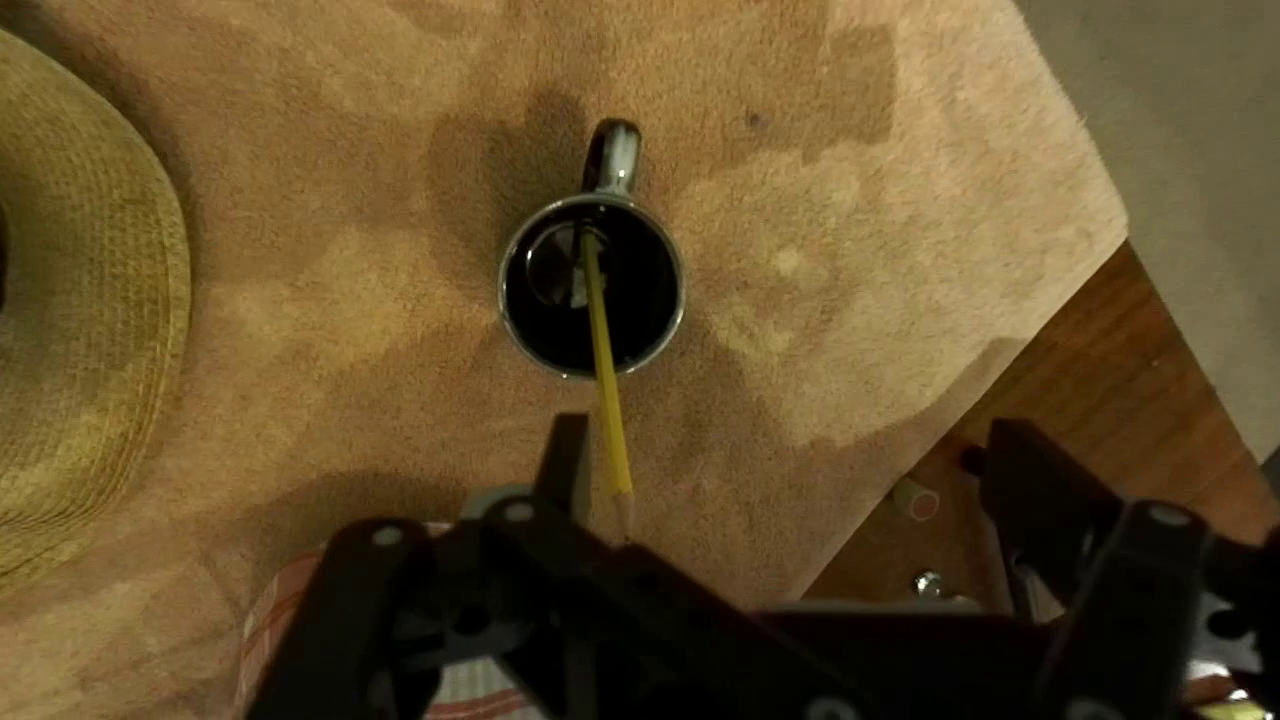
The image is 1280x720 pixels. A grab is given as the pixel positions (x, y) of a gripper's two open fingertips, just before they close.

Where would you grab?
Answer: [[486, 325], [686, 254]]

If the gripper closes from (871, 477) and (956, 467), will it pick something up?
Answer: No

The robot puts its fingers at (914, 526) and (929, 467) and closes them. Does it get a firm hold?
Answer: Yes

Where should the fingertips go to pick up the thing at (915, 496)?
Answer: [[889, 525], [933, 469]]

